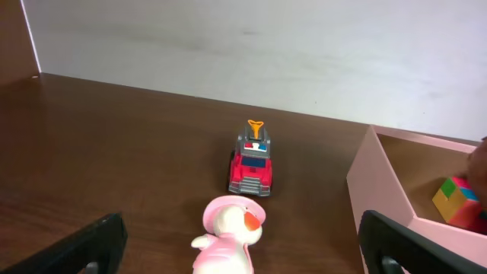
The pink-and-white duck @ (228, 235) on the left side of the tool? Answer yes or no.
yes
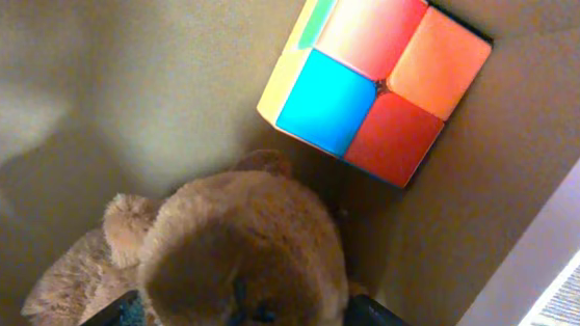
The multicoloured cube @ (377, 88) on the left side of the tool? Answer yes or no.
no
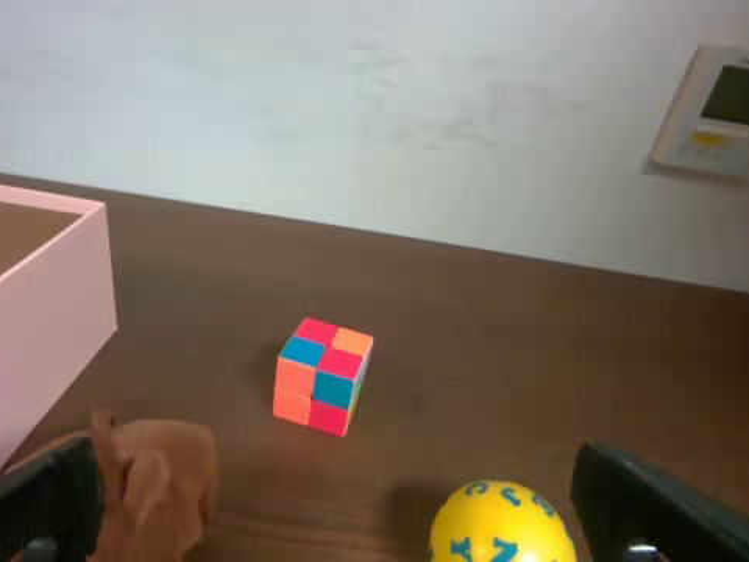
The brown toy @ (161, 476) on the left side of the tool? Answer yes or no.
yes
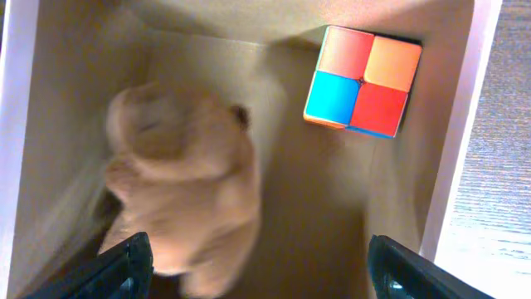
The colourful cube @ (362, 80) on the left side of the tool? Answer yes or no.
no
